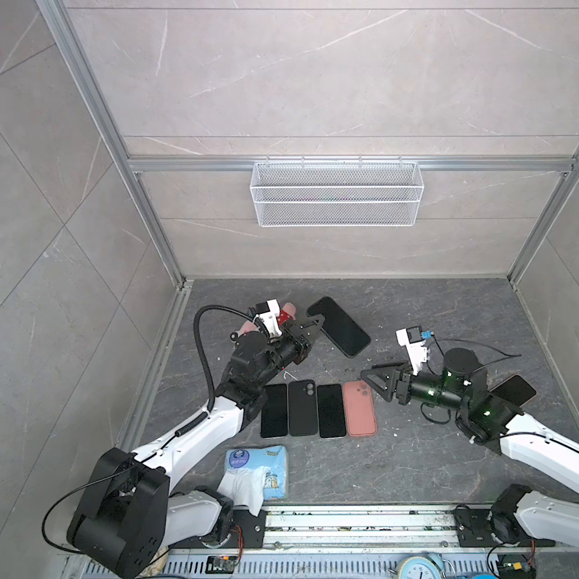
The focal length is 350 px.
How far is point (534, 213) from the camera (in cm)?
108.4
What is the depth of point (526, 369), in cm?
100.9
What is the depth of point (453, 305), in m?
1.163
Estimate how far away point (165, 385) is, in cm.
97.2
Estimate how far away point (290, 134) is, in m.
0.897
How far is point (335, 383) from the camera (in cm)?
96.8
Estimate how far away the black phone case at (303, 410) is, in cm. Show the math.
Edges: (303, 385), (303, 435)
Real size ≈ 13.4 cm
Size in the image = 435 - 385 = 50 px
Distance from the camera = focal length × real size / size in the image = 350 × 13.4 / 50 = 93.8 cm
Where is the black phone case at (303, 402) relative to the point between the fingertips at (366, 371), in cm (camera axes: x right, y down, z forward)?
-14.7, 11.7, 19.4
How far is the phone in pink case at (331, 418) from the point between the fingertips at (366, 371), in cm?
24.1
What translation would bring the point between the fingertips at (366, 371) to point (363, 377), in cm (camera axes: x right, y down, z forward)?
-0.9, 0.5, -3.4
